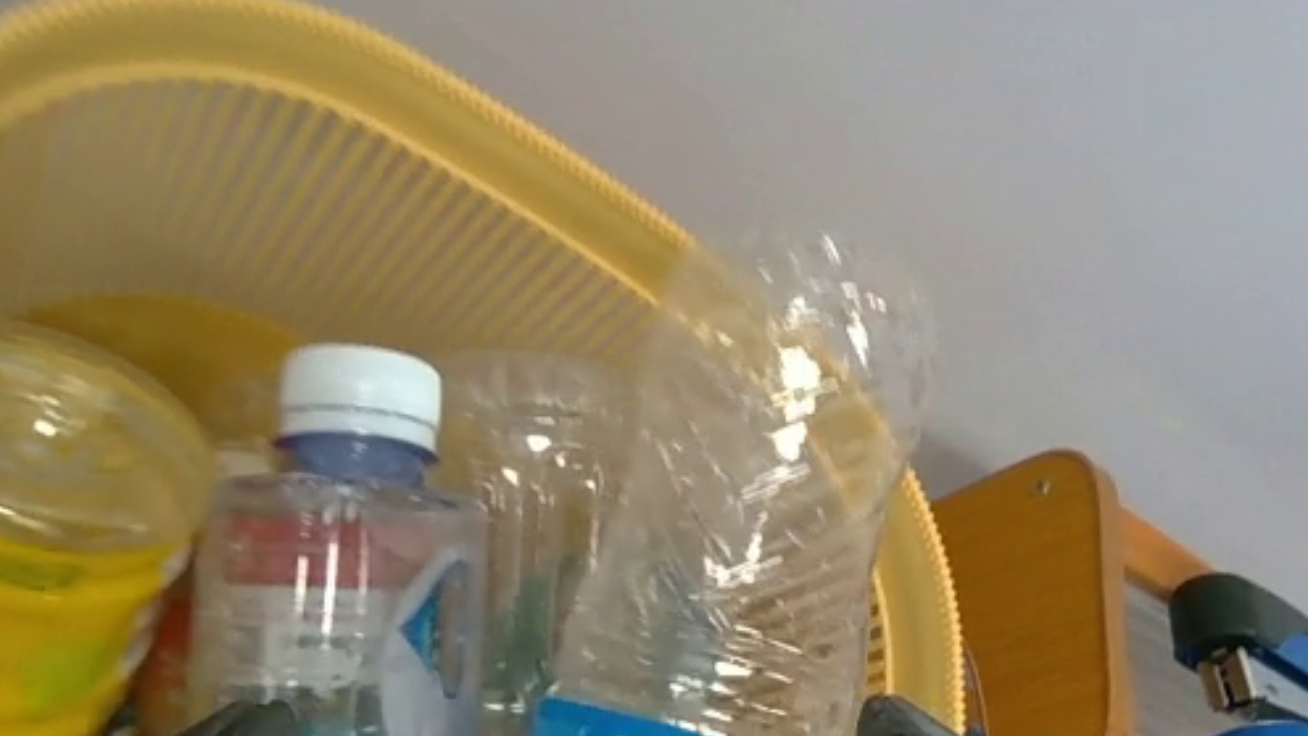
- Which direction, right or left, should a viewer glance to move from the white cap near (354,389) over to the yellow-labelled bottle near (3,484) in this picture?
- left
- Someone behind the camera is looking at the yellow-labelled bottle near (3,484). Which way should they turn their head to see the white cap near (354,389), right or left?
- right
